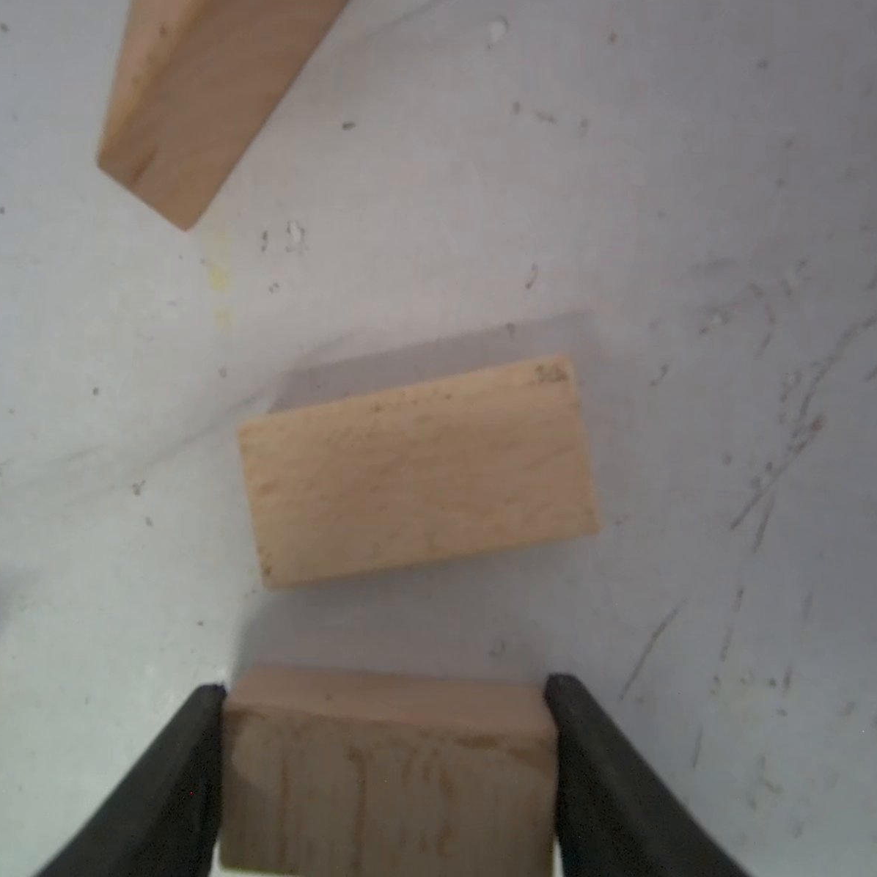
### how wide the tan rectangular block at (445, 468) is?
2.8 centimetres

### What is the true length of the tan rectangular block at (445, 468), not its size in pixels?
5.9 centimetres

